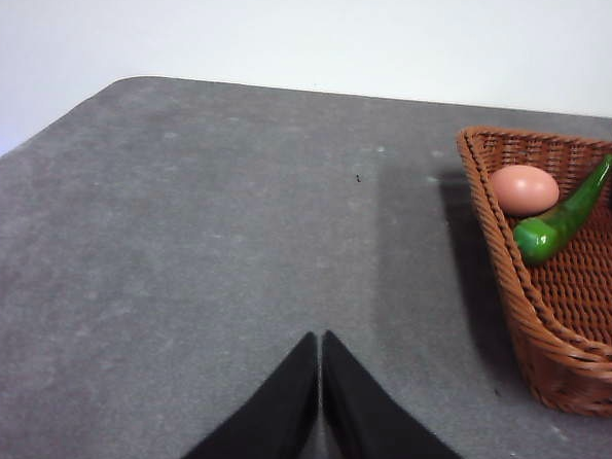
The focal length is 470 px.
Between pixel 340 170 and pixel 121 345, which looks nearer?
pixel 121 345

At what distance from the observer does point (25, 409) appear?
0.772 feet

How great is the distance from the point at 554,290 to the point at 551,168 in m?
0.164

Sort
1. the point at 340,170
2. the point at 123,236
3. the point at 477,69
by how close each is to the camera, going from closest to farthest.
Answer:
the point at 123,236, the point at 340,170, the point at 477,69

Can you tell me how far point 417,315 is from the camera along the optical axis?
1.015 feet

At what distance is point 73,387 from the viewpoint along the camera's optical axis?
0.814ft

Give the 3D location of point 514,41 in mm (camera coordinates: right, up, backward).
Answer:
(291, 262, -648)

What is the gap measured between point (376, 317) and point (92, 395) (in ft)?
0.558

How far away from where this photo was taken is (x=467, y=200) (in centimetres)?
45.0

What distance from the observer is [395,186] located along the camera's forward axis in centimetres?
46.6

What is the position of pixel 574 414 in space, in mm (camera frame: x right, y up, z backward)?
(146, -101, -251)

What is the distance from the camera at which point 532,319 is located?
8.62 inches

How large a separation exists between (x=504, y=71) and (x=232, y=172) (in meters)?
0.448

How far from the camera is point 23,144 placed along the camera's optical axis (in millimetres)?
488

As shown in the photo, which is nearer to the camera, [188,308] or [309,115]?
[188,308]

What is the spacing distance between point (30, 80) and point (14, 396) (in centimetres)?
63.6

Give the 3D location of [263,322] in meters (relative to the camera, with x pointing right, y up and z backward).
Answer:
(-0.027, -0.059, -0.295)

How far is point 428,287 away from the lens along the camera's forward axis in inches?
13.17

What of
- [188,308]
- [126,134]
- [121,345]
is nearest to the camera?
[121,345]

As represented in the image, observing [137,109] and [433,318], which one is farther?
[137,109]

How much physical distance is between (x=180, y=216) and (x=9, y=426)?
20.1 cm

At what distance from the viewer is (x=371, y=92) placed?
70.3cm

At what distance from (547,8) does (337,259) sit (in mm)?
513
